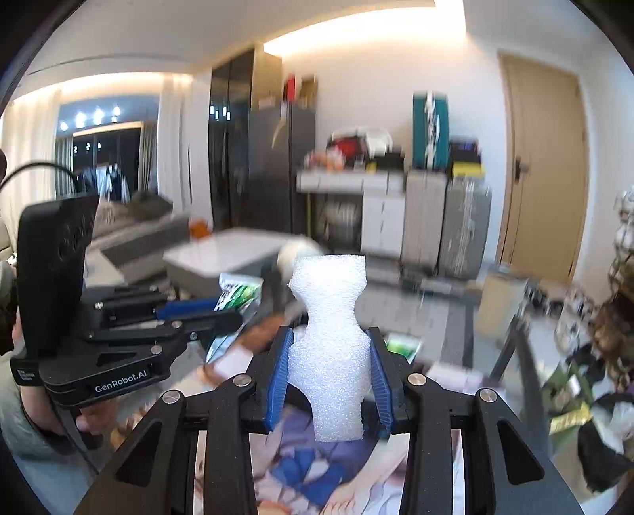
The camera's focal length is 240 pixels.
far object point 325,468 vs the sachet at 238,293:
Point 325,468
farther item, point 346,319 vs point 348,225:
Point 348,225
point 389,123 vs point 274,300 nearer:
Point 274,300
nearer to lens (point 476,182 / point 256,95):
Point 476,182
